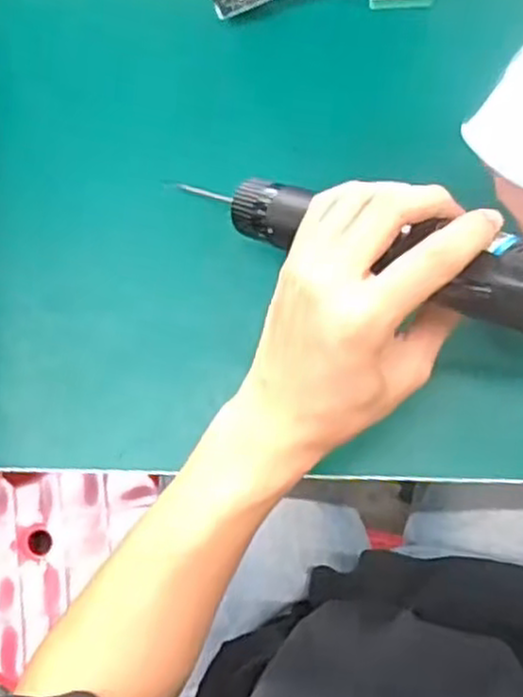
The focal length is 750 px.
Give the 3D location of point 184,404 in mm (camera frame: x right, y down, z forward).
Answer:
(-50, 37, 485)

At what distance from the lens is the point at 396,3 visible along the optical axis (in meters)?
0.482

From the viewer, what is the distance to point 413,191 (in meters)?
0.344

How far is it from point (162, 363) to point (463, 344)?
19.1 centimetres

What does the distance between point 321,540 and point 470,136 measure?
1.152 feet

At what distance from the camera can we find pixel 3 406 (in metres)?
0.475

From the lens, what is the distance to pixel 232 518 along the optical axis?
0.372 metres

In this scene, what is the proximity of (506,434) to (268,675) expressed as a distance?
0.200 meters

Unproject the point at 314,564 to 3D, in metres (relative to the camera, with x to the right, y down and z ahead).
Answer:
(0.041, 0.168, 0.579)

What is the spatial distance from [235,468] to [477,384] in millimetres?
174

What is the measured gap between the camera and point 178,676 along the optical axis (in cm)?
40.8

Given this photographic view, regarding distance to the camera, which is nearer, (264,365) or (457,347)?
(264,365)

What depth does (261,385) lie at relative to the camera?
369 mm

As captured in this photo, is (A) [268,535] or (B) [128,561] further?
(A) [268,535]

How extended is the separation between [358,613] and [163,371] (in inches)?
7.71

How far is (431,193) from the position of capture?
34.3 centimetres

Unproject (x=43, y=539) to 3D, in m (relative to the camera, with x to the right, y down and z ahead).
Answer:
(-0.227, 0.200, 0.782)

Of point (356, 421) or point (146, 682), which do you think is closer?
point (356, 421)

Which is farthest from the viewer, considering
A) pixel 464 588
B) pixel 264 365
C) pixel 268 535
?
pixel 268 535

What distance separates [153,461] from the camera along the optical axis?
1.573ft

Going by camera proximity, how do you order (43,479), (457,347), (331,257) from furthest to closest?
(43,479), (457,347), (331,257)

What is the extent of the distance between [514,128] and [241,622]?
1.296ft

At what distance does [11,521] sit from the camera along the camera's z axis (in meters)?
0.779
